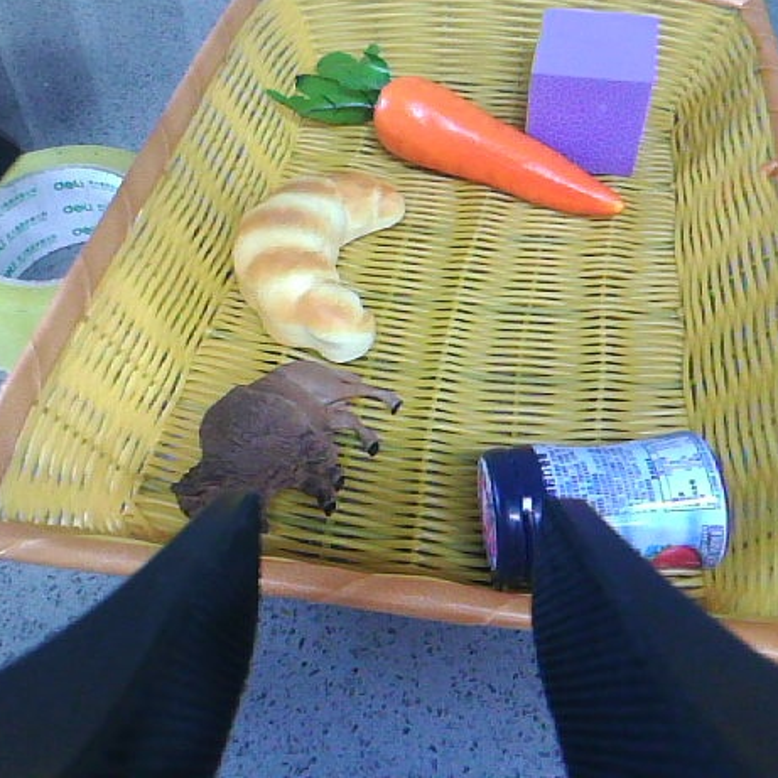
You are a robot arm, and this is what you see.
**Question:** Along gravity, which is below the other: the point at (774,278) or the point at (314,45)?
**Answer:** point at (314,45)

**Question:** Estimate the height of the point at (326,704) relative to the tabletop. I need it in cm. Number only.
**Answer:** 0.0

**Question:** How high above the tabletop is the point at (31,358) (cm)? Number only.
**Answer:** 7.9

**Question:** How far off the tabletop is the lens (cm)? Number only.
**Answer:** 30.9

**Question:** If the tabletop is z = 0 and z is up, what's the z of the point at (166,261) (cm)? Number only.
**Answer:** 4.7

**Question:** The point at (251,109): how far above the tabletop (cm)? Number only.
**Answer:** 4.1

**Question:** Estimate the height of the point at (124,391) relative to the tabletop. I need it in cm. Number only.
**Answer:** 3.8

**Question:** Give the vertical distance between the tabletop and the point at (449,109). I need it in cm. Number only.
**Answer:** 4.1

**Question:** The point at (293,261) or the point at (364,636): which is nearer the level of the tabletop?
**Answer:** point at (364,636)

